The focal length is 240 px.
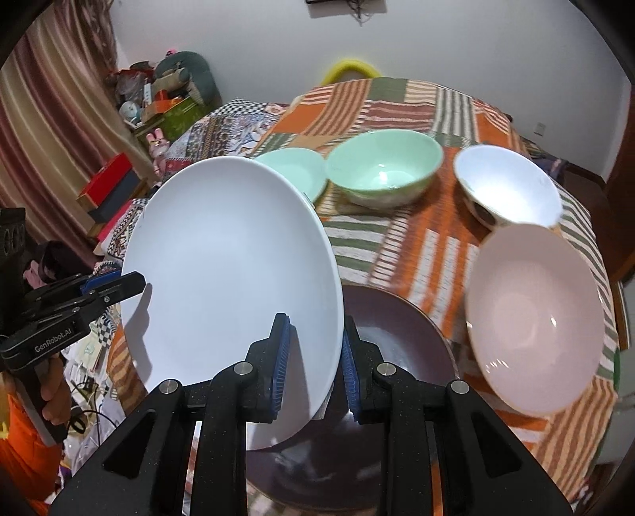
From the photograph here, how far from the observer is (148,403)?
0.187 ft

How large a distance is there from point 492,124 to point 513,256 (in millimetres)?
508

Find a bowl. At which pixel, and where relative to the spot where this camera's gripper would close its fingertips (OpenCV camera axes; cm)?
(383, 170), offset (10.0, -16.6, 18.5)

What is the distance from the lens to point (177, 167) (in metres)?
0.816

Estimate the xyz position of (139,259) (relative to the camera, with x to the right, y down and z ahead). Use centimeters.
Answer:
(-14.3, -0.3, 17.0)

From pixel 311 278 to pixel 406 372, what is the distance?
64 millimetres

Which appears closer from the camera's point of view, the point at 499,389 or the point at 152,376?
the point at 499,389

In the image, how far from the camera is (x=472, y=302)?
14.3 centimetres

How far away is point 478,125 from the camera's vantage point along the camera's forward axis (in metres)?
0.401

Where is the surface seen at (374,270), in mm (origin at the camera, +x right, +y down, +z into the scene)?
(60, 6, 227)

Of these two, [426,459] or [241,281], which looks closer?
[426,459]

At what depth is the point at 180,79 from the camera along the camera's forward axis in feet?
3.530

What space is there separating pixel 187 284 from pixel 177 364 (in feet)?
0.203

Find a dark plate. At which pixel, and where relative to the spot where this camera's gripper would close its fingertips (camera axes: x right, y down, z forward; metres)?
(397,337), offset (0.069, 0.023, 0.054)

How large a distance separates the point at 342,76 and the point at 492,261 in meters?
1.452

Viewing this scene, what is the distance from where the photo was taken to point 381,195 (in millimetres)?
235

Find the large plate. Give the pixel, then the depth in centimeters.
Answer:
(230, 270), 15.1 centimeters

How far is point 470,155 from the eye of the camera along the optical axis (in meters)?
0.237

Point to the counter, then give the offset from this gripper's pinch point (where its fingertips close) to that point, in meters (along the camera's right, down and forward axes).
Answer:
[400, 246], offset (0.089, -0.054, 0.105)

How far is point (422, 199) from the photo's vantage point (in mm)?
260

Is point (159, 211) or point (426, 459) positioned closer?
point (426, 459)
